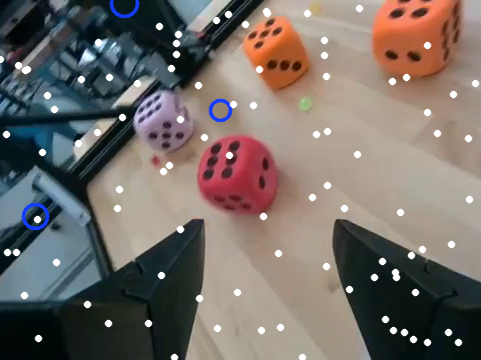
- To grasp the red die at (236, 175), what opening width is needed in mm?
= 107
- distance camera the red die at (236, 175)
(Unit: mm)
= 386
